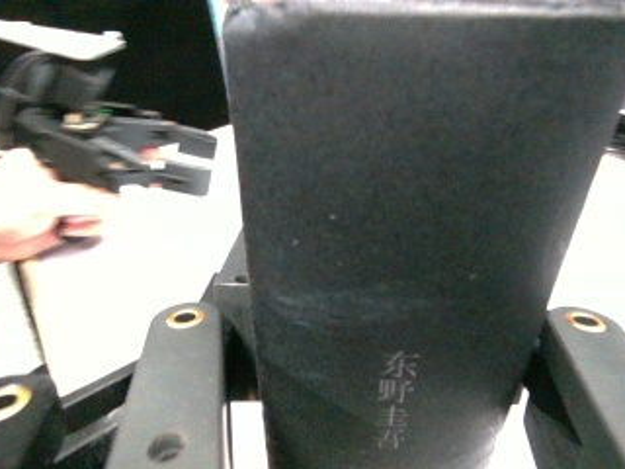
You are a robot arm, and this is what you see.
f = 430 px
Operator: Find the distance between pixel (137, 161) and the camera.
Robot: 29.8cm
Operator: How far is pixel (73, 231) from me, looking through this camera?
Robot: 35.5cm
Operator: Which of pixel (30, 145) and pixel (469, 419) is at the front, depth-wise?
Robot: pixel (469, 419)
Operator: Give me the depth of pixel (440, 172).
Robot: 5.2cm
